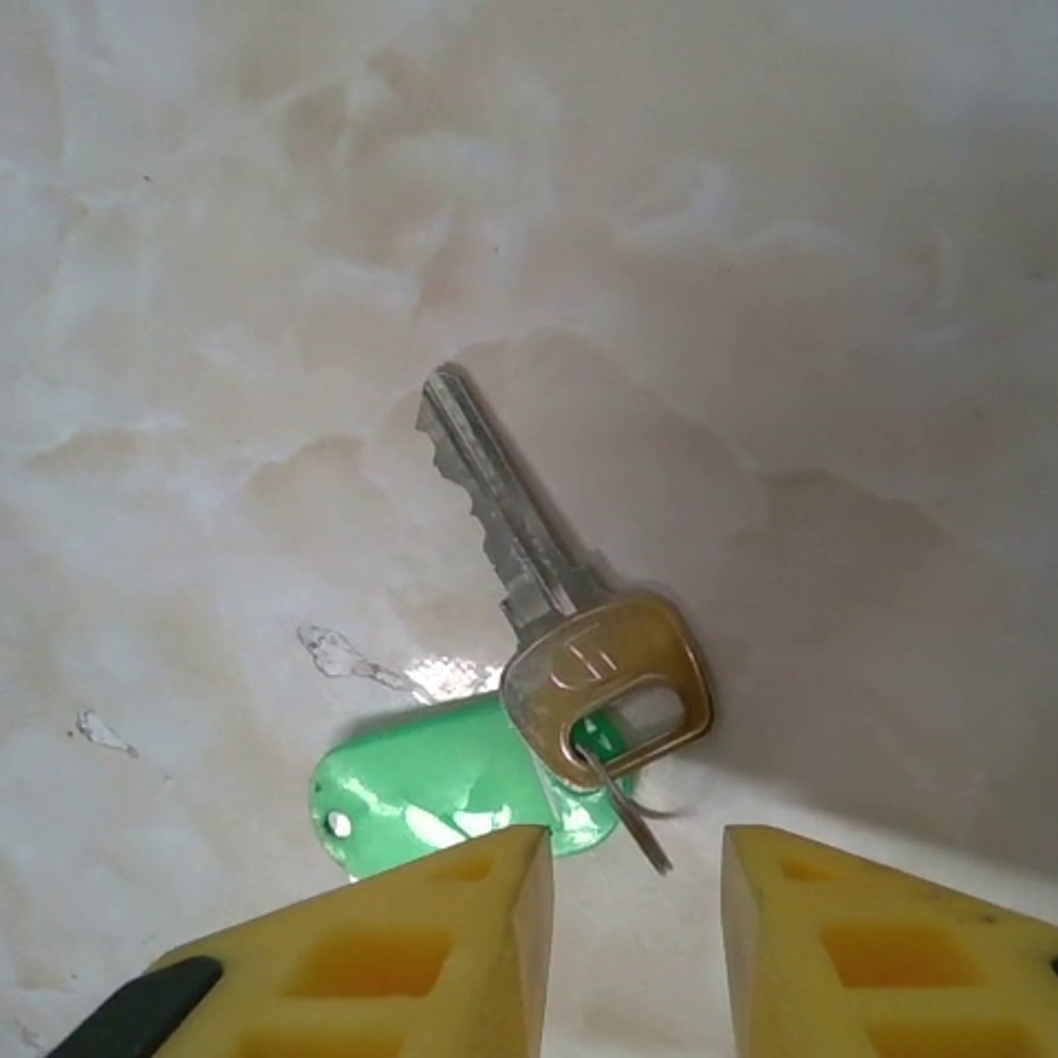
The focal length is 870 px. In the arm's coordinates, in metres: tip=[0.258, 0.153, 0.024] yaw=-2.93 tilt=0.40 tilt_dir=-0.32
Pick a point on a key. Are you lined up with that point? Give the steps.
Key: pixel (596, 649)
Going straight down, the gripper lands at: (682, 790)
Offset right in the picture ≈ -0.009 m
Offset up in the picture ≈ 0.019 m
Picture right, in the arm's axes = (cos(yaw), sin(yaw)) = (cos(-2.93), sin(-2.93)) = (-0.978, -0.210)
Picture up, in the arm's axes = (-sin(yaw), cos(yaw)) = (0.210, -0.978)
Move = offset right × picture right + offset up × picture up = -0.009 × (-0.978, -0.210) + 0.019 × (0.210, -0.978) = (0.013, -0.017) m
Goal = tip + move = (0.258, 0.153) + (0.013, -0.017) = (0.271, 0.136) m
Length of the move = √(0.013² + (-0.017)²) = 0.021 m
Lined up (within 0.02 m)? 0.021 ≥ 0.02, so no
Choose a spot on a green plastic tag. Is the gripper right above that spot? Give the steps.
Green plastic tag: pixel (448, 776)
Going straight down, the gripper lands at: (682, 790)
Offset right in the picture ≈ -0.031 m
Offset up in the picture ≈ -0.002 m
Picture right, in the arm's axes = (cos(yaw), sin(yaw)) = (cos(-2.93), sin(-2.93)) = (-0.978, -0.210)
Picture up, in the arm's axes = (-sin(yaw), cos(yaw)) = (0.210, -0.978)
Move = offset right × picture right + offset up × picture up = -0.031 × (-0.978, -0.210) + (-0.002) × (0.210, -0.978) = (0.030, 0.008) m
Goal = tip + move = (0.258, 0.153) + (0.030, 0.008) = (0.288, 0.161) m
Length of the move = √(0.030² + 0.008²) = 0.031 m
Lined up (within 0.02 m)? 0.031 ≥ 0.02, so no
